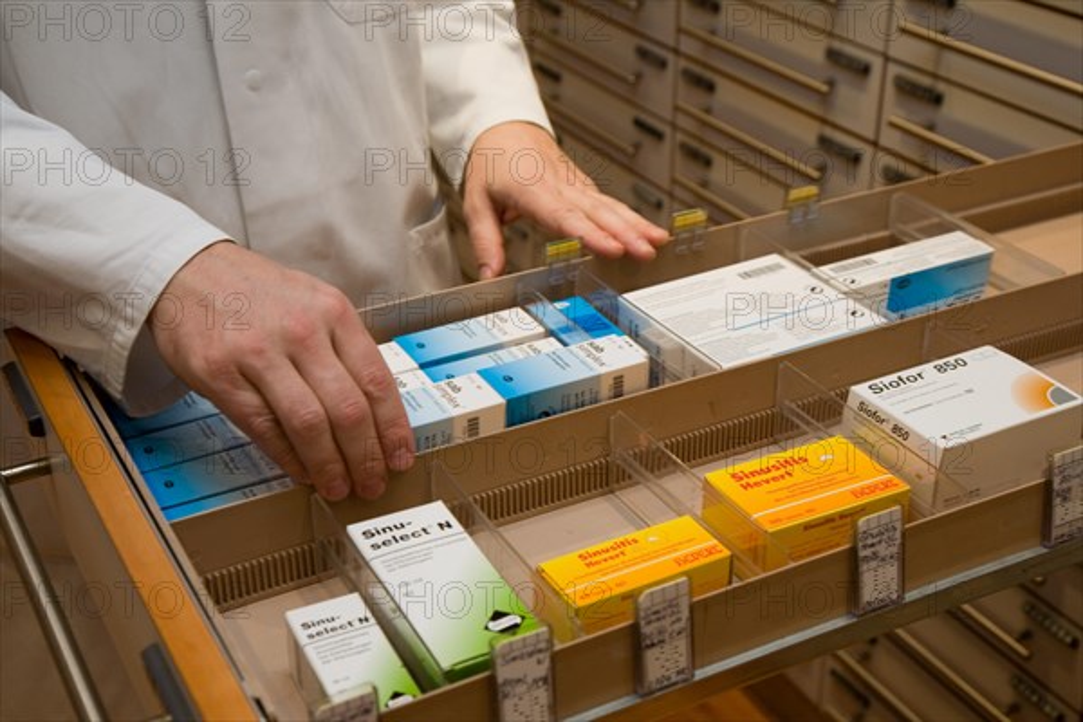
The drawer label holder at (663, 638) sits 93.8 centimeters from the camera.
Given the cabinet drawer front at (796, 67) and the orange medicine box at (798, 500), the farther one from the lens is the cabinet drawer front.
Of the spot at (396, 533) and the box with barcode at (749, 309), the shallower in depth is the spot at (396, 533).
The estimated depth of the light blue box at (569, 378) from the camera is 111.4 centimeters.
In camera coordinates, the spot at (553, 192) has a depth of 128.0 centimeters.
The range from the camera to the spot at (374, 33) is 128.4 centimeters.
